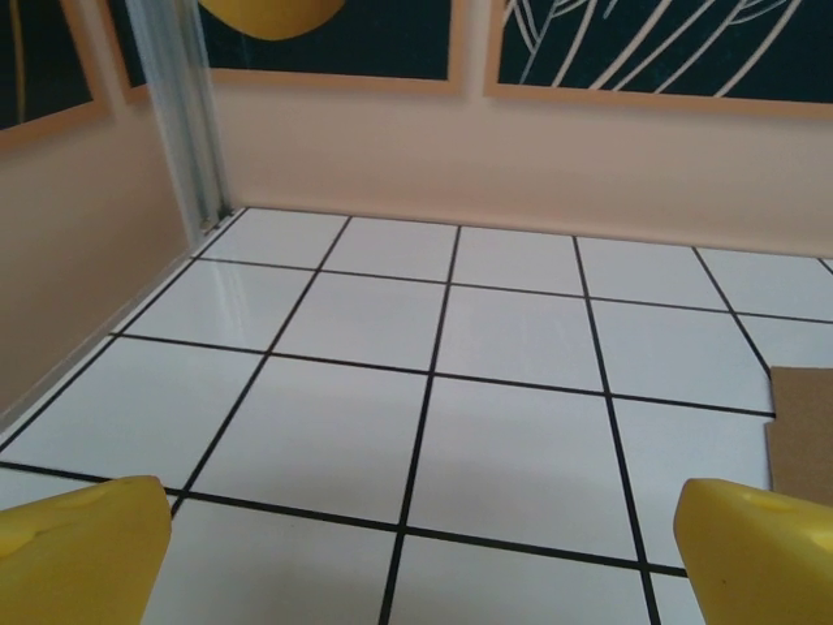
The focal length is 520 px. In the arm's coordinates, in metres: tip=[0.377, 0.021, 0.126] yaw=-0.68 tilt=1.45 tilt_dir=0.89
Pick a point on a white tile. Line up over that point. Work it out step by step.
White tile: pixel (518, 468)
Spot straight below the gripper: below the picture
Error right in the picture ≈ 0.051 m
Error up in the picture ≈ 0.107 m
Picture right, in the arm's axes = (cos(yaw), sin(yaw)) = (cos(-0.68), sin(-0.68)) = (0.778, -0.629)
Picture up, in the arm's axes = (-sin(yaw), cos(yaw)) = (0.629, 0.778)
Move = error right × picture right + error up × picture up = 0.051 × (0.778, -0.629) + 0.107 × (0.629, 0.778) = (0.107, 0.051) m
Target = tip + move = (0.377, 0.021) + (0.107, 0.051) = (0.484, 0.072) m
Length of the move = √(0.107² + 0.051²) = 0.119 m
Lined up before the move (within 0.02 m)? 0.119 ≥ 0.02, so no
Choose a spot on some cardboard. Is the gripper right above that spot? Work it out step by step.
Cardboard: pixel (799, 435)
Spot straight below the gripper: below the picture
Error right in the picture ≈ 0.201 m
Error up in the picture ≈ 0.129 m
Picture right, in the arm's axes = (cos(yaw), sin(yaw)) = (cos(-0.68), sin(-0.68)) = (0.778, -0.629)
Picture up, in the arm's axes = (-sin(yaw), cos(yaw)) = (0.629, 0.778)
Move = error right × picture right + error up × picture up = 0.201 × (0.778, -0.629) + 0.129 × (0.629, 0.778) = (0.238, -0.026) m
Target = tip + move = (0.377, 0.021) + (0.238, -0.026) = (0.615, -0.005) m
Length of the move = √(0.238² + (-0.026)²) = 0.239 m
Lined up (within 0.02 m)? 0.239 ≥ 0.02, so no
